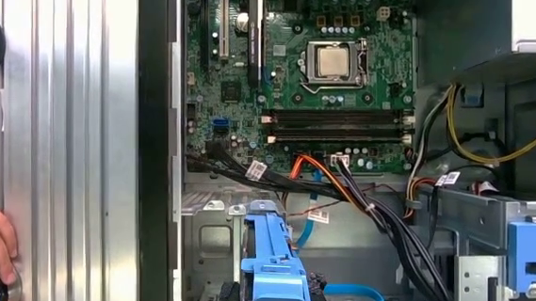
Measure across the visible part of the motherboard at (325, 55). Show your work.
Physical size ≈ 24.3 cm
Endpoints: (186, 55), (413, 55)
Size in the image = 413 − 186 = 227 px
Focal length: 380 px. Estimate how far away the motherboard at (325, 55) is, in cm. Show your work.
Distance from the camera = focal length × physical size ÷ size in the image = 380 × 24.3 ÷ 227 = 40.7 cm
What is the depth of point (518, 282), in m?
0.247
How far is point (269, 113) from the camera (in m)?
0.384
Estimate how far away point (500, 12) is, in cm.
27.1
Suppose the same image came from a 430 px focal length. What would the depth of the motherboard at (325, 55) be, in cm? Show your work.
Distance from the camera = focal length × physical size ÷ size in the image = 430 × 24.3 ÷ 227 = 46.0 cm
